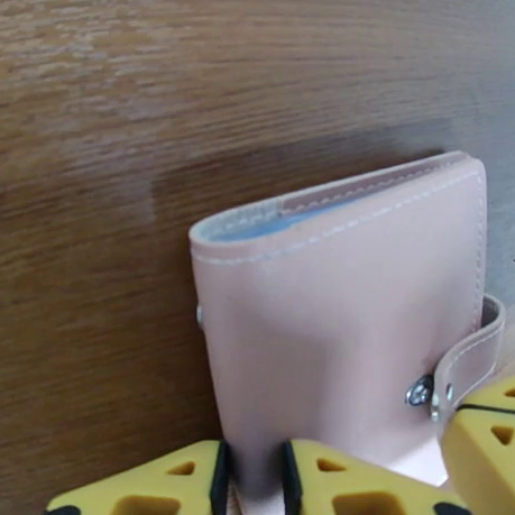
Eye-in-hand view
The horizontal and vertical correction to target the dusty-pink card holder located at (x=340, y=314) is 0.4 inches right and 1.2 inches up.
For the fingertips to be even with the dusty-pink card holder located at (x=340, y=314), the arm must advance 0.3 inches.
